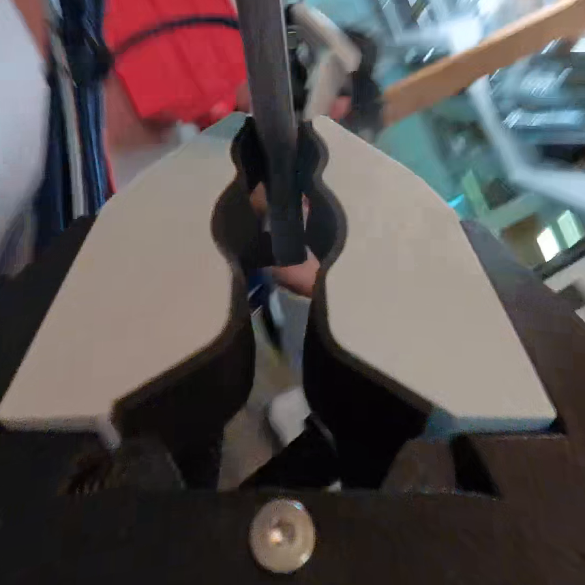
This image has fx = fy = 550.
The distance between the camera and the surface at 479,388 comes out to 7.2 cm.
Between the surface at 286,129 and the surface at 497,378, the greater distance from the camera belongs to the surface at 286,129.
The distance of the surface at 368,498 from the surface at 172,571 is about 1.9 cm.
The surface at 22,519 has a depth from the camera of 5.8 cm.
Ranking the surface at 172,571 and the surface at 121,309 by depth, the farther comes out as the surface at 121,309.
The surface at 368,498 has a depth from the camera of 5.9 cm.
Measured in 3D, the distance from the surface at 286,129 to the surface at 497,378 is 6.4 cm.
